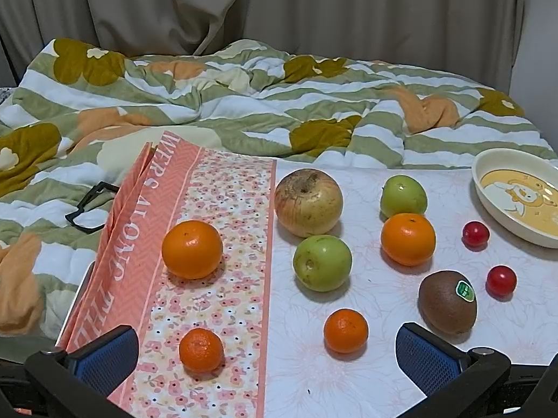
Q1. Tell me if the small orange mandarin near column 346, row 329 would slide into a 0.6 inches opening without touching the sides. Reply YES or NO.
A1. NO

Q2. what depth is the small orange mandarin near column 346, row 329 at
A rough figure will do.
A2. 31 centimeters

